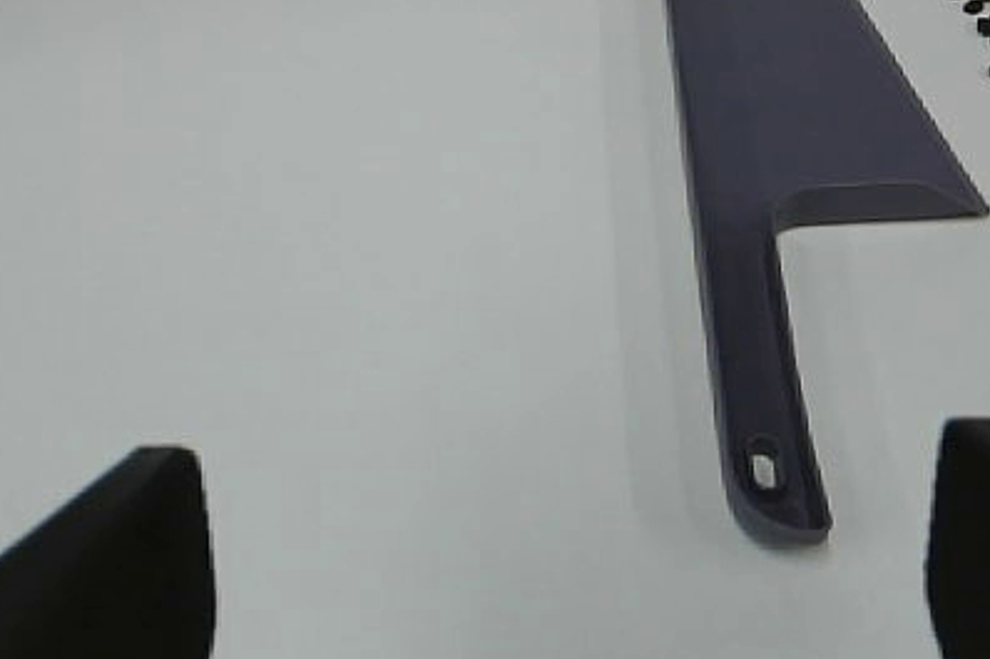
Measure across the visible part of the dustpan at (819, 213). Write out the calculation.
True size ≈ 10.7 cm
Edges: (694, 229), (978, 193)
Apparent size = √((978 − 694)² + (229 − 193)²) = 286 px
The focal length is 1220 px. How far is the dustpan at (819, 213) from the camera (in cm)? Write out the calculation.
Distance from the camera = focal length × true size ÷ apparent size = 1220 × 10.7 ÷ 286 = 45.6 cm
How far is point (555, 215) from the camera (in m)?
0.462
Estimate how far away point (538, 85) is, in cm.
50.7
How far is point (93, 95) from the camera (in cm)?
51.2
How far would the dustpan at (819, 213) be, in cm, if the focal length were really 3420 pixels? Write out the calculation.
Distance from the camera = focal length × true size ÷ apparent size = 3420 × 10.7 ÷ 286 = 128.0 cm
